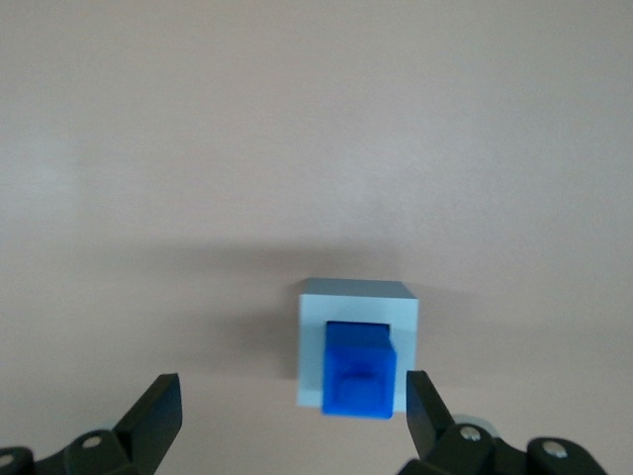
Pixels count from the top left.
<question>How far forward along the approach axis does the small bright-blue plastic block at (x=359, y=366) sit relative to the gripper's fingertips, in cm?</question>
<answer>9.0</answer>
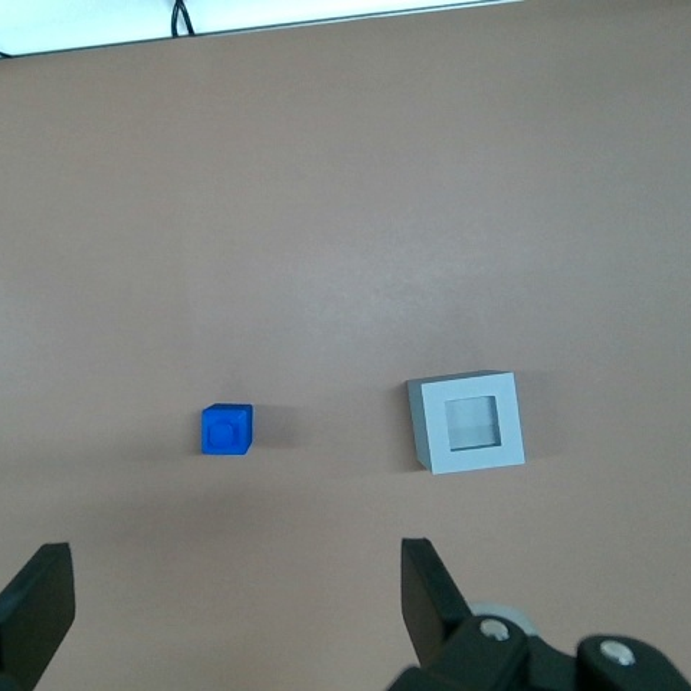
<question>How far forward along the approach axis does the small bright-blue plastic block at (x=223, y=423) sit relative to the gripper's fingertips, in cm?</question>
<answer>40.1</answer>
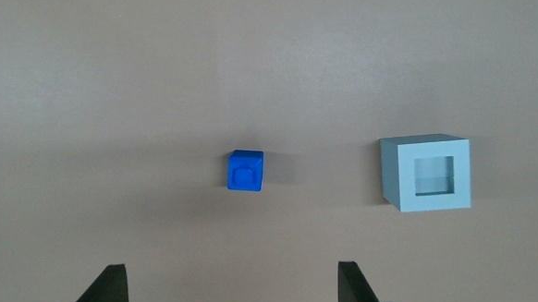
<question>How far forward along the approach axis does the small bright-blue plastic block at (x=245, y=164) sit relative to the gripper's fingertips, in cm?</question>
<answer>32.4</answer>
